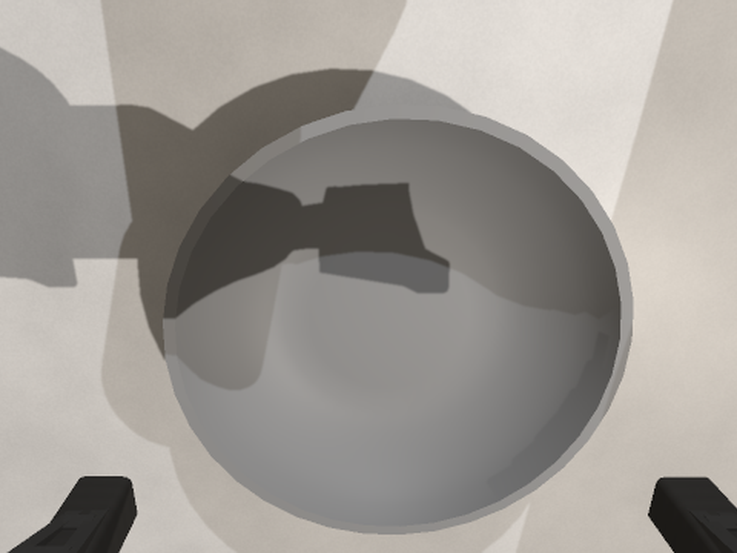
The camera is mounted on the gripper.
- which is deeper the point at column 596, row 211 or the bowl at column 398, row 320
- Between the point at column 596, row 211 and the bowl at column 398, row 320, the greater distance from the camera belongs to the bowl at column 398, row 320.
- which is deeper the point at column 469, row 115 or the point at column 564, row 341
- Between the point at column 469, row 115 and the point at column 564, row 341, the greater distance from the camera belongs to the point at column 564, row 341.
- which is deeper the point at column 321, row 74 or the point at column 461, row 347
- Between the point at column 321, row 74 and the point at column 461, row 347, the greater distance from the camera belongs to the point at column 461, row 347.
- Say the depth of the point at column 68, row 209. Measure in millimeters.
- The depth of the point at column 68, row 209 is 140 millimetres.
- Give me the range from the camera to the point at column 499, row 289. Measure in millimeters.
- The camera is separated from the point at column 499, row 289 by 150 millimetres.
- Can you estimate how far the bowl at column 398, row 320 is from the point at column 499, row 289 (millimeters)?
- Between the point at column 499, row 289 and the bowl at column 398, row 320, the distance is 30 millimetres.
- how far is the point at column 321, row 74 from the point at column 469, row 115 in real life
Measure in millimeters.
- The vector from the point at column 469, row 115 to the point at column 321, row 74 has a length of 43 millimetres.
